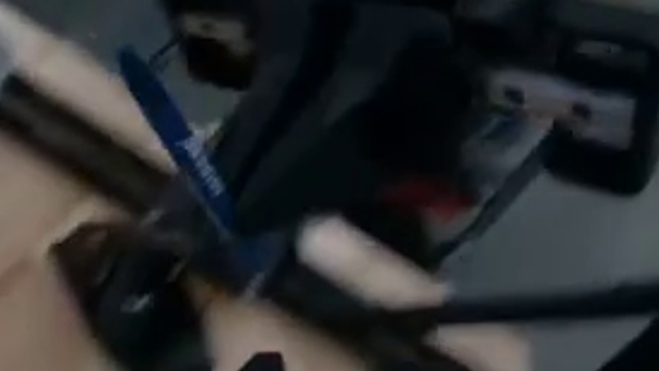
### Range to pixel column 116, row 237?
approx. 61.2 centimetres

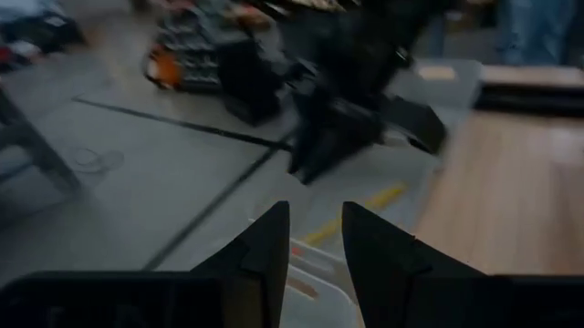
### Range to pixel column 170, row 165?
approx. 210.2 centimetres

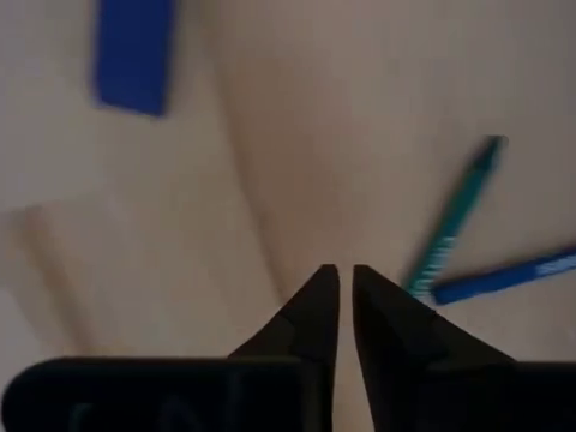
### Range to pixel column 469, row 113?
approx. 12.9 centimetres

